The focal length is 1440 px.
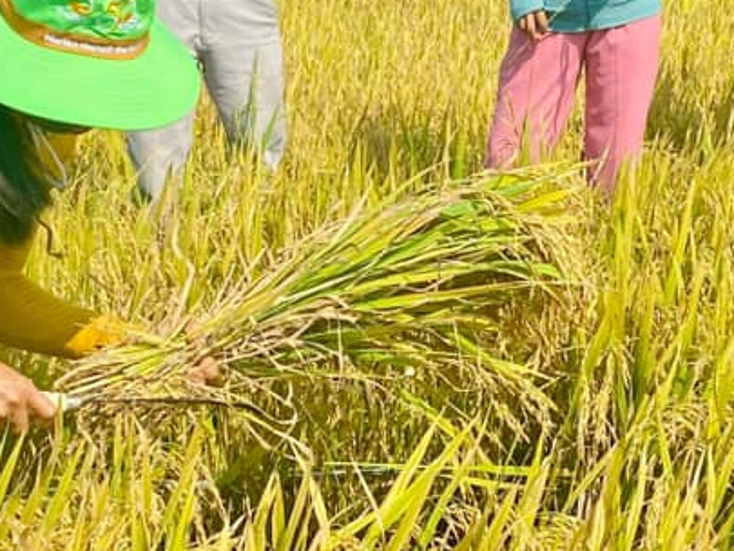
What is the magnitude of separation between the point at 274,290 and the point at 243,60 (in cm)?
159

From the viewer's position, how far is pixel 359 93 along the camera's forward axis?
14.8 ft

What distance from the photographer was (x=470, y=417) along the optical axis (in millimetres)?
2166

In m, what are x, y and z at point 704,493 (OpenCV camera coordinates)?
(0.49, 0.32, 2.11)

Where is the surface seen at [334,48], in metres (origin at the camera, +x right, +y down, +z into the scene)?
(-0.12, -0.82, 5.21)

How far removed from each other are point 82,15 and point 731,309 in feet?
3.97

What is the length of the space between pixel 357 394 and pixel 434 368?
0.13 meters

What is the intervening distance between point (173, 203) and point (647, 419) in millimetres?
1098

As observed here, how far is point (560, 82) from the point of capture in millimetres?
3416

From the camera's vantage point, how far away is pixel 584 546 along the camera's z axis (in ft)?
6.03

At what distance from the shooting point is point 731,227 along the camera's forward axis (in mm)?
2606

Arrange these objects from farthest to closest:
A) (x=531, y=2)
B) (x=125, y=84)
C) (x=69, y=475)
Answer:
(x=531, y=2)
(x=69, y=475)
(x=125, y=84)

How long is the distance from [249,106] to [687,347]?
1457mm

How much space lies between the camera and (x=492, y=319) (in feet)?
7.11

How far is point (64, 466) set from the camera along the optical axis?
6.69 ft

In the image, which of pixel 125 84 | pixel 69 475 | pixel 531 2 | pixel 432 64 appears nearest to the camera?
pixel 125 84

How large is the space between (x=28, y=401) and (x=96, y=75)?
45cm

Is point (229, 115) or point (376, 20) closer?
point (229, 115)

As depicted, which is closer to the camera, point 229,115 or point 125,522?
point 125,522

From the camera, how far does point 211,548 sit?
187 centimetres

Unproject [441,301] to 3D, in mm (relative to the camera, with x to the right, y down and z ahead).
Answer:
(109, 38, 2106)

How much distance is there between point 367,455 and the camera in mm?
2236
